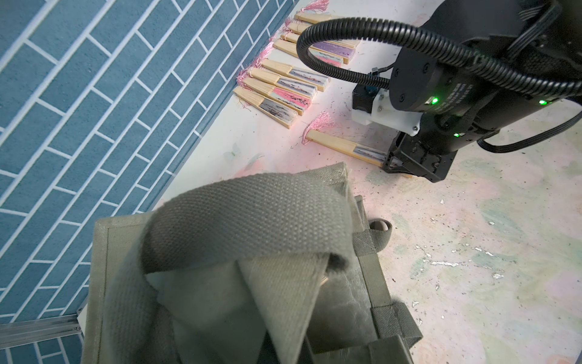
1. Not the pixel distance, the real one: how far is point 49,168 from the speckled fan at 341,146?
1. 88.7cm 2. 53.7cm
2
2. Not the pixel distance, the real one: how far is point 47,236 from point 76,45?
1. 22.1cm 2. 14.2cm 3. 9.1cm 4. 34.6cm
4
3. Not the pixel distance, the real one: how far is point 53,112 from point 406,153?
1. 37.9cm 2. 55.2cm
2
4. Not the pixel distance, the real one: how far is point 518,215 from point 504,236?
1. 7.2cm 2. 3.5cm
2
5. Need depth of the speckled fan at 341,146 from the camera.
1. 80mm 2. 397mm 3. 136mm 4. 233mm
2
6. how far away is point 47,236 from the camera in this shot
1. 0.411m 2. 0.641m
1
